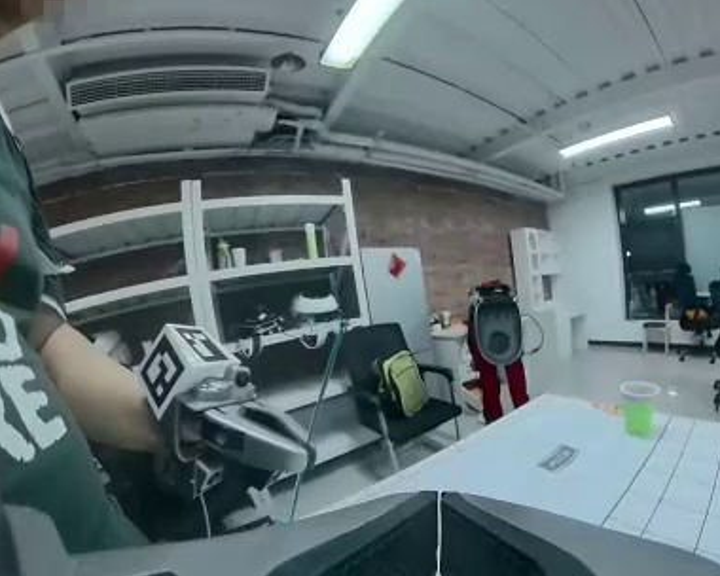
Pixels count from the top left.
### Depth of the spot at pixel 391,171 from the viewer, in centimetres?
312.3 centimetres.

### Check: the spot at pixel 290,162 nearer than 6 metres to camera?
Yes.

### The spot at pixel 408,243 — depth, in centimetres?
309.8 centimetres.

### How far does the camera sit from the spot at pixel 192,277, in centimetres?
164.5 centimetres.

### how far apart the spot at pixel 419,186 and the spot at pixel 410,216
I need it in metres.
0.424 metres.

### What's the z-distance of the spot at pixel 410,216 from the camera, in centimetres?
314.9 centimetres.

